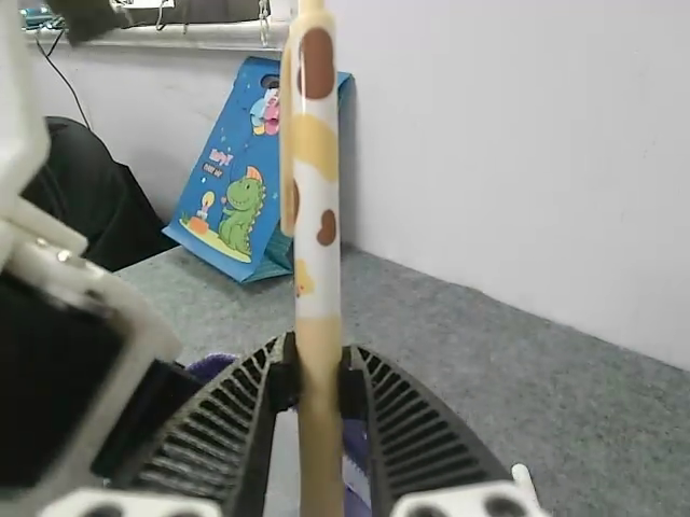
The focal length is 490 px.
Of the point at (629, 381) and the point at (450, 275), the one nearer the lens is the point at (629, 381).
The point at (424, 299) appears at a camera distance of 49.6 cm.
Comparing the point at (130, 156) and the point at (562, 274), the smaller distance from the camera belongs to the point at (562, 274).
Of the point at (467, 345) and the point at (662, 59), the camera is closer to the point at (662, 59).
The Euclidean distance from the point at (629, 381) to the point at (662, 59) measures 23.7 cm.
